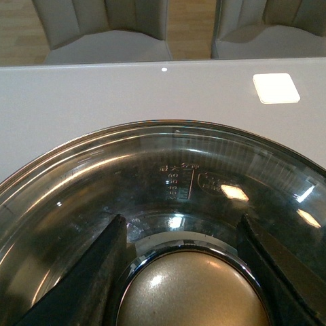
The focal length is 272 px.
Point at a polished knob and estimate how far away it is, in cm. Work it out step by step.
Location: (187, 292)
Endpoints: (127, 288), (252, 288)
Apparent size = 252 − 127 = 125 px
Actual size ≈ 3.5 cm
Distance from the camera = focal length × actual size ÷ apparent size = 272 × 3.5 ÷ 125 = 7.6 cm
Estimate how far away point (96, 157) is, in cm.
17.6
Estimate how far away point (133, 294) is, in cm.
7.4
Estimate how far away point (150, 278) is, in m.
0.08
